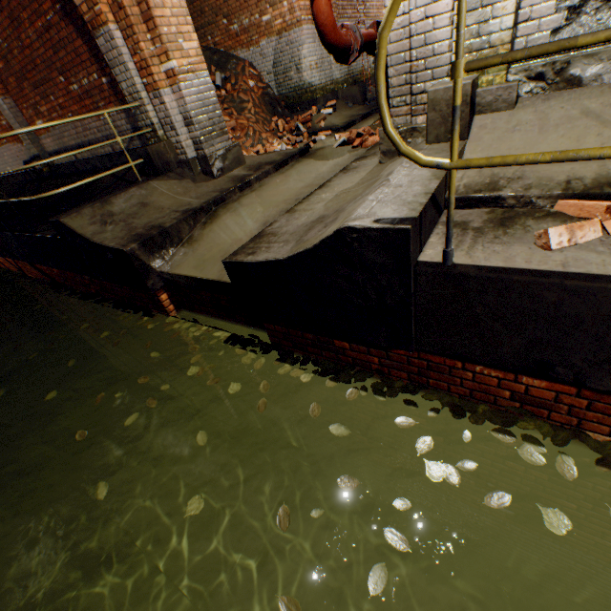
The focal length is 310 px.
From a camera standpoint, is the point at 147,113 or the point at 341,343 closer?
the point at 341,343

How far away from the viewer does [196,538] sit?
217 inches

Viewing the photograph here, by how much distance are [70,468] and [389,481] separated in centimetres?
774

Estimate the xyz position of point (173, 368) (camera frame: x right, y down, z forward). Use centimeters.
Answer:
(-256, 121, 593)

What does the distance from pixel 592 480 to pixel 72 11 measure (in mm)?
8609

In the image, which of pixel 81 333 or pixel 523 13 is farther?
pixel 81 333

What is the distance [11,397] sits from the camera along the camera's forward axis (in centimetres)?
946

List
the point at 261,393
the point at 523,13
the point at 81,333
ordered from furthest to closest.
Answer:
the point at 81,333 → the point at 261,393 → the point at 523,13

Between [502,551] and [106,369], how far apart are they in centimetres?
963

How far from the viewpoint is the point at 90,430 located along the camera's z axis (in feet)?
26.4

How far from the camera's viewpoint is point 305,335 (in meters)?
2.96

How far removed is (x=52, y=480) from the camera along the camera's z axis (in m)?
7.34

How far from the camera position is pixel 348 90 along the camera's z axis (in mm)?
9250

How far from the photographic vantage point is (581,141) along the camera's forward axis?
2.29 m

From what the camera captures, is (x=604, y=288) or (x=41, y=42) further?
(x=41, y=42)

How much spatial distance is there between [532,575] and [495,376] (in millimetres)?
3382

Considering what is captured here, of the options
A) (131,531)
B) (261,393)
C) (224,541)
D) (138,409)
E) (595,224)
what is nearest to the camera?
(595,224)

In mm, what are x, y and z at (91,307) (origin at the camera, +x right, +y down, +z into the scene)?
(-4409, 49, 6285)

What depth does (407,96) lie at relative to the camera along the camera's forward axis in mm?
3309

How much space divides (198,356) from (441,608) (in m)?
4.48

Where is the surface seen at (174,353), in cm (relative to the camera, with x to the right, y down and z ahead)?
(-230, 85, 536)

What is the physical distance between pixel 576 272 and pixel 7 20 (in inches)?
373

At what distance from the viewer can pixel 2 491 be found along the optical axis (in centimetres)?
758
